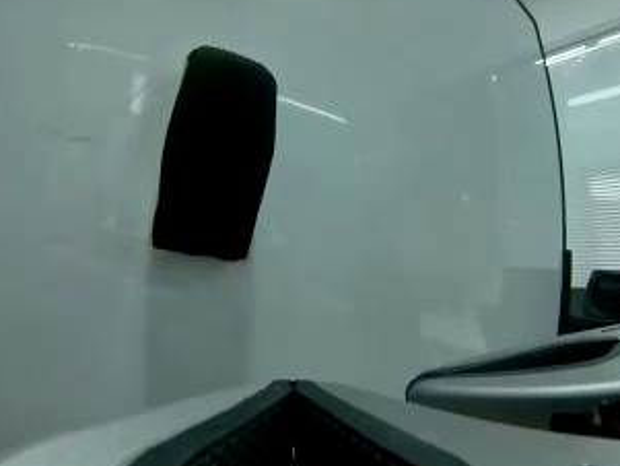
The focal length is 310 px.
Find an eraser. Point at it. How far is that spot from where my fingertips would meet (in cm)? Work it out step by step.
Where the fingertips would meet: at (311, 374), depth ≈ 11.0 cm
Eraser: at (217, 155), depth ≈ 17.1 cm
Forward = object depth − fingertip depth = 17.1 − 11.0 = 6.1 cm
Right of the fingertips ≈ -4.9 cm
Down from the fingertips ≈ -9.7 cm
Total distance = √(forward² + right² + down²) = √(6.1² + (-4.9)² + (-9.7)²) = 12.5 cm
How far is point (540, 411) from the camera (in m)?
0.07
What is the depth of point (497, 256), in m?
0.34
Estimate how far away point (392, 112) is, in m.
0.25
